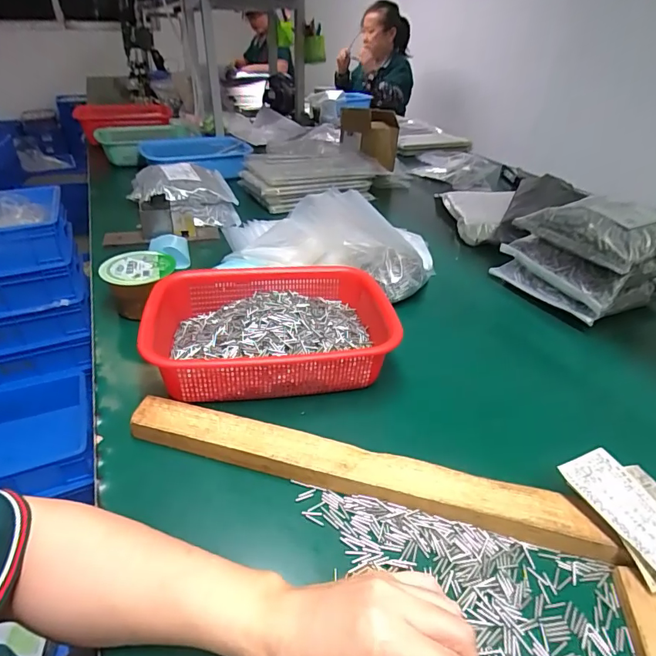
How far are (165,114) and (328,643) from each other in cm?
170.0

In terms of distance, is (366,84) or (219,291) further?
(366,84)

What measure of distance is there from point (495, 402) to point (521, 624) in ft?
0.79

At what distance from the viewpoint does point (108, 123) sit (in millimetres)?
1370

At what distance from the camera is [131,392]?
489 mm

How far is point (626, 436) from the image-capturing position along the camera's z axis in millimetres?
460

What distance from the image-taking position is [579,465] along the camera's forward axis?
0.39 m

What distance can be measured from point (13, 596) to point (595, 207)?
0.80 meters

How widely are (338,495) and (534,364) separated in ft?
1.12

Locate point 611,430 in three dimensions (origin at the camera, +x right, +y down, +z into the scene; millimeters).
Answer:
(294, 107, 460)

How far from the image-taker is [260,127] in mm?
1682

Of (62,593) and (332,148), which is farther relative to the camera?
(332,148)

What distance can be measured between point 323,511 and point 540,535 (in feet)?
0.58

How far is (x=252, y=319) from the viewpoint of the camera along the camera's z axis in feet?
1.73

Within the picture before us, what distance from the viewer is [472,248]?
868mm

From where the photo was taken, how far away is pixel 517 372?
22.43 inches

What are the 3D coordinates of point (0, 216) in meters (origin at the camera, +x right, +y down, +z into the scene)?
(-0.773, -0.262, 0.993)

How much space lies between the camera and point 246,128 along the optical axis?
171.2 cm

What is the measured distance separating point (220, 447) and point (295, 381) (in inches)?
4.35

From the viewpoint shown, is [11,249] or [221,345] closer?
[221,345]

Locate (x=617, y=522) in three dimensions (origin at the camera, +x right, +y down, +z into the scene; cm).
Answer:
(22.7, 15.3, 34.8)

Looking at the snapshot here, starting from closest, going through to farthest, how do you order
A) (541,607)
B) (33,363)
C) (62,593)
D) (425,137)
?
1. (62,593)
2. (541,607)
3. (33,363)
4. (425,137)

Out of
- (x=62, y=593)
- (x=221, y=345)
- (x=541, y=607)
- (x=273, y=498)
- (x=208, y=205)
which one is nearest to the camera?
(x=62, y=593)
